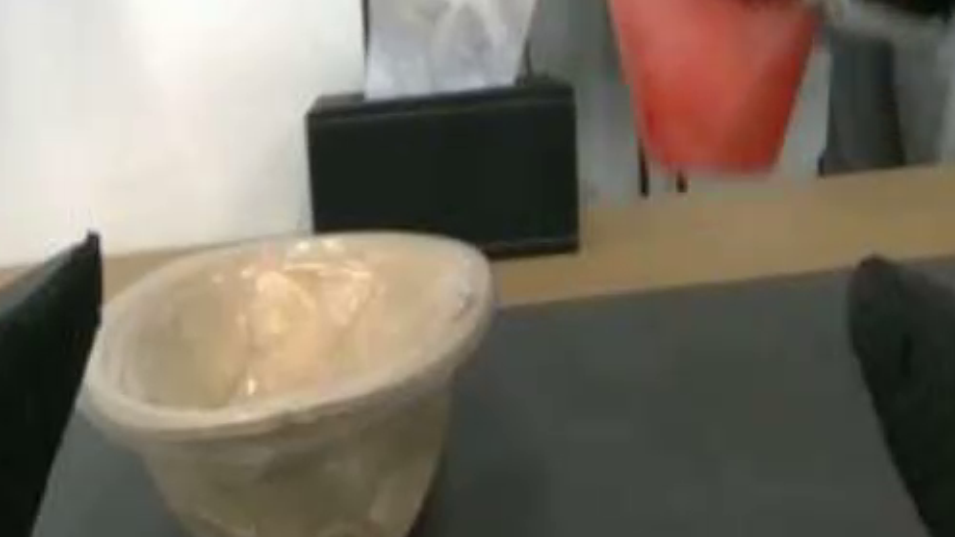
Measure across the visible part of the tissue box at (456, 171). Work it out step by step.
True size ≈ 19.6 cm
Edges: (311, 181), (576, 163)
Apparent size = sqrt((576 - 311)^2 + (181 - 163)^2) = 266 px
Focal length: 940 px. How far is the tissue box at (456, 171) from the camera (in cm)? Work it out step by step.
Distance from the camera = focal length * true size / apparent size = 940 * 19.6 / 266 = 69.3 cm
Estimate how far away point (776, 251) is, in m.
0.664
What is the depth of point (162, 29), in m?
0.828
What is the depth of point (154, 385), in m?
0.368
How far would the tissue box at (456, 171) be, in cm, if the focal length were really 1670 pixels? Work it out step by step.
Distance from the camera = focal length * true size / apparent size = 1670 * 19.6 / 266 = 123.1 cm
